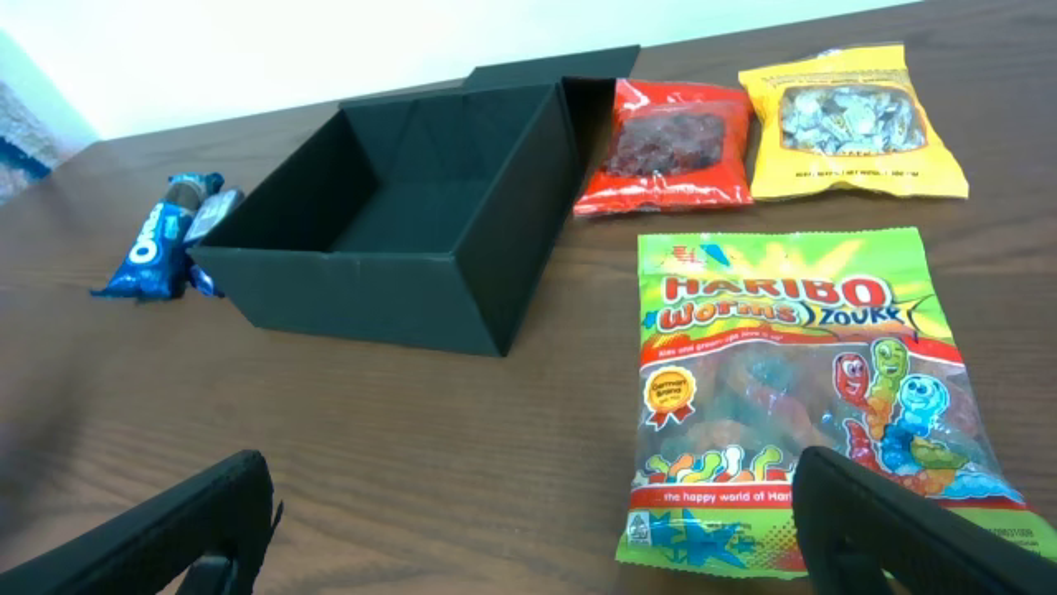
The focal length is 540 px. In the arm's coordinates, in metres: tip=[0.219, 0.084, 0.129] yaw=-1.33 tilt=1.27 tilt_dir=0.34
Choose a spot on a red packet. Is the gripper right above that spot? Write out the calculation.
Red packet: pixel (673, 167)
Going straight down, the gripper lands: below the image
Offset right in the image ≈ 0.066 m
Offset up in the image ≈ 0.265 m
Image right, in the arm's axes = (cos(yaw), sin(yaw)) = (cos(-1.33), sin(-1.33)) = (0.238, -0.971)
Image up, in the arm's axes = (-sin(yaw), cos(yaw)) = (0.971, 0.238)
Move = offset right · image right + offset up · image up = 0.066 · (0.238, -0.971) + 0.265 · (0.971, 0.238) = (0.273, -0.001) m
New position = tip + move = (0.219, 0.084) + (0.273, -0.001) = (0.492, 0.083) m
Length of the move = √(0.273² + (-0.001)²) = 0.273 m
Lined up (within 0.02 m)? 0.273 ≥ 0.02, so no
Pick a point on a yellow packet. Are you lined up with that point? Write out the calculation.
Yellow packet: pixel (849, 138)
Going straight down, the gripper lands: below the image
Offset right in the image ≈ 0.170 m
Offset up in the image ≈ 0.258 m
Image right, in the arm's axes = (cos(yaw), sin(yaw)) = (cos(-1.33), sin(-1.33)) = (0.238, -0.971)
Image up, in the arm's axes = (-sin(yaw), cos(yaw)) = (0.971, 0.238)
Move = offset right · image right + offset up · image up = 0.170 · (0.238, -0.971) + 0.258 · (0.971, 0.238) = (0.291, -0.104) m
New position = tip + move = (0.219, 0.084) + (0.291, -0.104) = (0.510, -0.020) m
Length of the move = √(0.291² + (-0.104)²) = 0.309 m
Lined up (within 0.02 m)? 0.309 ≥ 0.02, so no
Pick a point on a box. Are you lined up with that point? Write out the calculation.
Box: pixel (309, 263)
Going straight down, the gripper lands: below the image
Offset right in the image ≈ -0.138 m
Offset up in the image ≈ 0.174 m
Image right, in the arm's axes = (cos(yaw), sin(yaw)) = (cos(-1.33), sin(-1.33)) = (0.238, -0.971)
Image up, in the arm's axes = (-sin(yaw), cos(yaw)) = (0.971, 0.238)
Move = offset right · image right + offset up · image up = -0.138 · (0.238, -0.971) + 0.174 · (0.971, 0.238) = (0.136, 0.175) m
New position = tip + move = (0.219, 0.084) + (0.136, 0.175) = (0.355, 0.259) m
Length of the move = √(0.136² + 0.175²) = 0.222 m
Lined up (within 0.02 m)? 0.222 ≥ 0.02, so no
